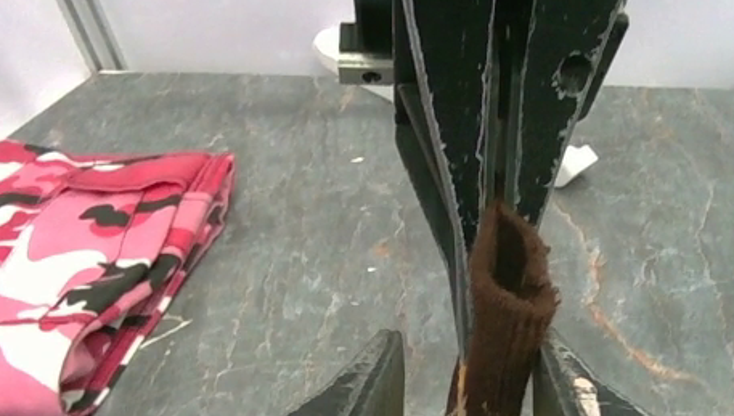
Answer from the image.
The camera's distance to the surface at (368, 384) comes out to 10.8 centimetres.
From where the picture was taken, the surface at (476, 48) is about 15.1 centimetres away.
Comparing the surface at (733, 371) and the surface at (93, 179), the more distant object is the surface at (93, 179).
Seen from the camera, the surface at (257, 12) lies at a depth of 77.7 centimetres.
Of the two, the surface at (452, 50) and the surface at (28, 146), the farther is the surface at (28, 146).
